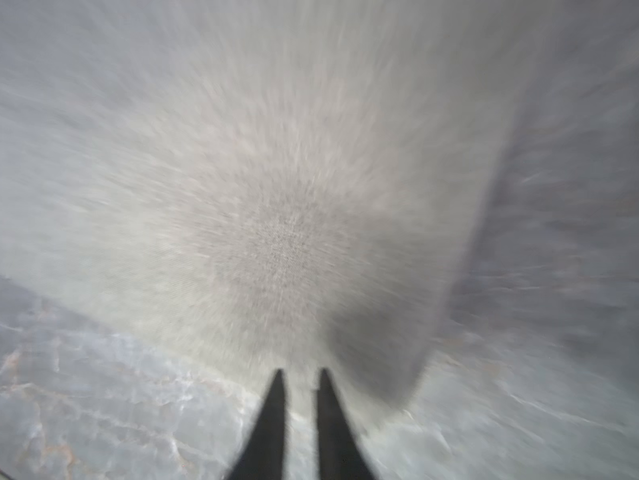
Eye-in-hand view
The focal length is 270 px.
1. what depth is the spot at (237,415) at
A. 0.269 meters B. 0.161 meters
B
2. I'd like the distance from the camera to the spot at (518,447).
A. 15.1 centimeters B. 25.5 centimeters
A
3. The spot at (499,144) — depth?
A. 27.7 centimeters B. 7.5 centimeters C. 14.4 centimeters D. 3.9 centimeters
C
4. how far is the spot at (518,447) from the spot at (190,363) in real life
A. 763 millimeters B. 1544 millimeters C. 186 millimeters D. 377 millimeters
C
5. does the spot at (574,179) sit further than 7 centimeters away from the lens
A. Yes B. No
A
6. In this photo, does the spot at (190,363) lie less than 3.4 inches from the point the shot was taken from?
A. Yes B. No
B
